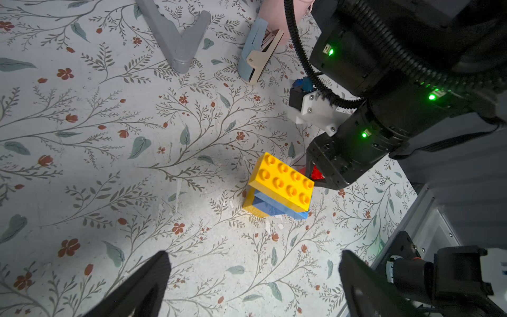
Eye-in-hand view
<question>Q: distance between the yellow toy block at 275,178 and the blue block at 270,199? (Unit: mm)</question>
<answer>31mm</answer>
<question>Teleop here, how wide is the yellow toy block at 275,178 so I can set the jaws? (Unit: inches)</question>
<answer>1.4in</answer>
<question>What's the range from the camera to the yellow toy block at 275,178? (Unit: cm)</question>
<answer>17.4cm</answer>
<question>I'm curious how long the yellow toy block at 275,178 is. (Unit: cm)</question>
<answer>6.5cm</answer>
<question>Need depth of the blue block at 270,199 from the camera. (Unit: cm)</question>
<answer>19.4cm</answer>
